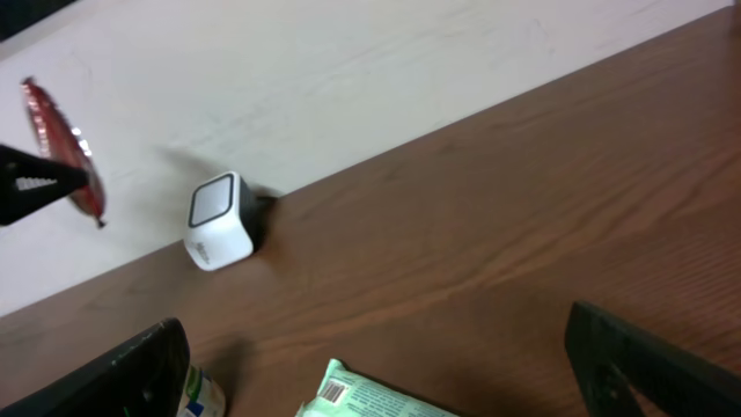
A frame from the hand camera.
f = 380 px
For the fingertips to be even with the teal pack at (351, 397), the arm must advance 0.102m.
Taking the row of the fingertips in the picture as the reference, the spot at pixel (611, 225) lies above it.
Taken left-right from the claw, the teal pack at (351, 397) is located 0.011m left.
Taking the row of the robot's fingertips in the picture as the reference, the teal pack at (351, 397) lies below it.
